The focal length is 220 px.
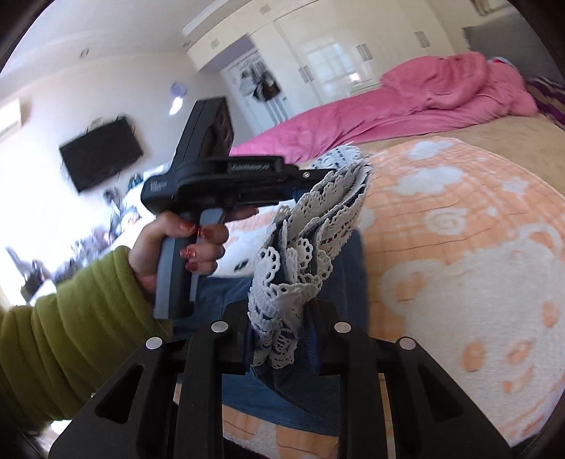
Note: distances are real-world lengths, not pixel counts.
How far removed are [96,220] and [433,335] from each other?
6.602 ft

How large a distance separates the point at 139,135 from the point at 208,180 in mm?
2263

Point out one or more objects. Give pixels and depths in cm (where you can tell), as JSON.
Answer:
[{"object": "lace hem", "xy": [300, 261]}, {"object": "wall TV", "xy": [102, 151], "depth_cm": 130.8}]

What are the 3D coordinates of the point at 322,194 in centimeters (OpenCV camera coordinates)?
(2.2, -2.0, 10.9)

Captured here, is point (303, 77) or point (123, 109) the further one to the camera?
point (303, 77)

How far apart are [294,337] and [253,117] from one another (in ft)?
12.456

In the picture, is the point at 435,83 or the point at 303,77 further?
the point at 303,77

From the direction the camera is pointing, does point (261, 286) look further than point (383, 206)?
No

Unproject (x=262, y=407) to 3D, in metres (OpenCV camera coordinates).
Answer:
(-0.017, 0.160, 0.150)

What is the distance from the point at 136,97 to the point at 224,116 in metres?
2.467

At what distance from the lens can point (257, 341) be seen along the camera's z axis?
0.092 metres

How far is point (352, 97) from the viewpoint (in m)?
0.802

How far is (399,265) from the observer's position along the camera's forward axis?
0.219 metres

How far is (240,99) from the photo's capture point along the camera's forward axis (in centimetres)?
311.5

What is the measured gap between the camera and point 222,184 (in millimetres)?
156

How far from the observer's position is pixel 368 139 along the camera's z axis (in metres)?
0.715

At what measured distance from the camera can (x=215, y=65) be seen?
253.5 cm

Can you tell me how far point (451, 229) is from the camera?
217 millimetres
